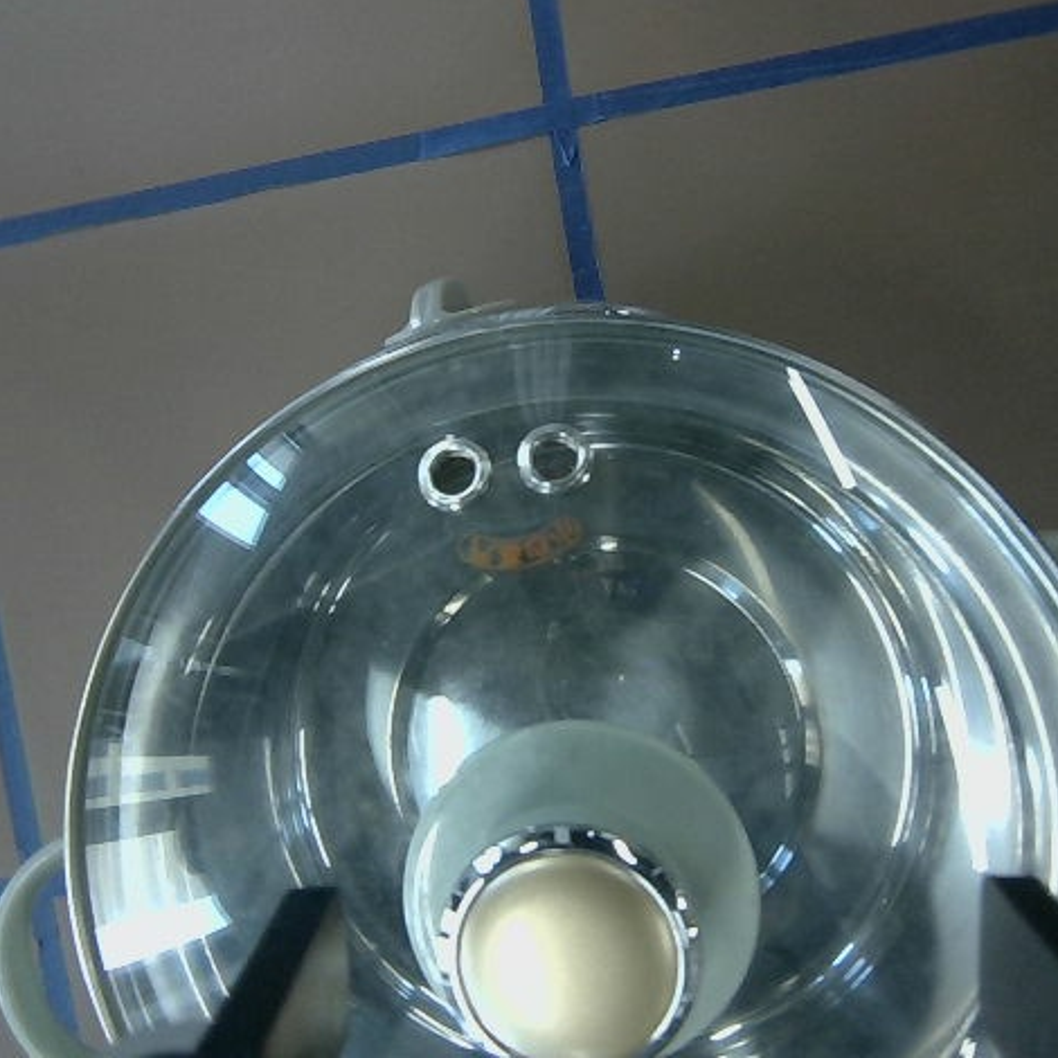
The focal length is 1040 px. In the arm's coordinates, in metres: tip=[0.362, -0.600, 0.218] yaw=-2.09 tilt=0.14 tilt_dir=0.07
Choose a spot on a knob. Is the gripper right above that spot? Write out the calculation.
Knob: at (572, 948)
Spot straight below the gripper: (656, 872)
Error right in the image ~ -0.014 m
Error up in the image ~ -0.012 m
Image right, in the arm's axes = (cos(yaw), sin(yaw)) = (cos(-2.09), sin(-2.09)) = (-0.496, -0.868)
Image up, in the arm's axes = (-sin(yaw), cos(yaw)) = (0.868, -0.496)
Move = error right * image right + error up * image up = -0.014 * (-0.496, -0.868) + (-0.012) * (0.868, -0.496) = (-0.003, 0.018) m
Target = tip + move = (0.362, -0.600) + (-0.003, 0.018) = (0.359, -0.582) m
Distance to move = sqrt((-0.003)**2 + 0.018**2) = 0.018 m
Lined up (within 0.02 m)? 0.018 < 0.02, so yes
